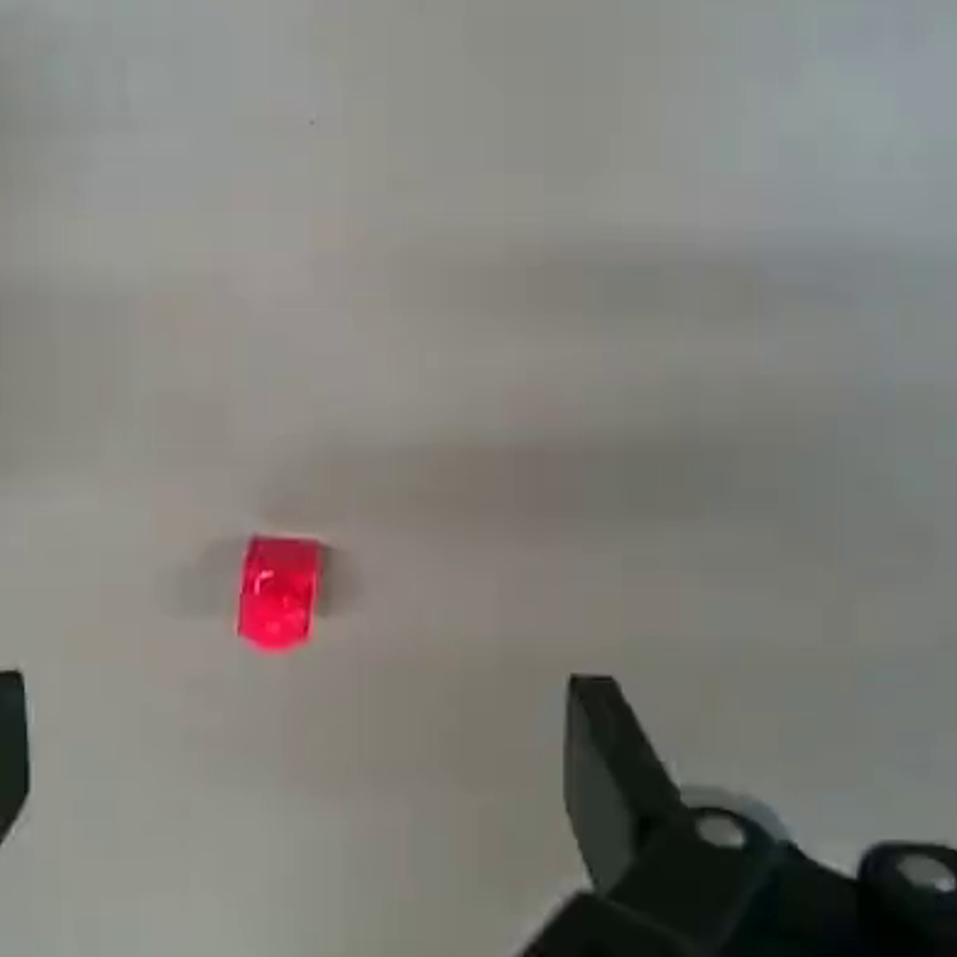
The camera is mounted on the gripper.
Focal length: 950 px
<question>From the fingertips, how far forward (along the gripper axis) is the red block at x=280, y=588 (centimeters)? Just the number.</question>
<answer>23.5</answer>
<question>What side-to-side motion aligns the claw with the red block at x=280, y=588 (centimeters)? Just the number. Count right as positive.</question>
<answer>-2.6</answer>
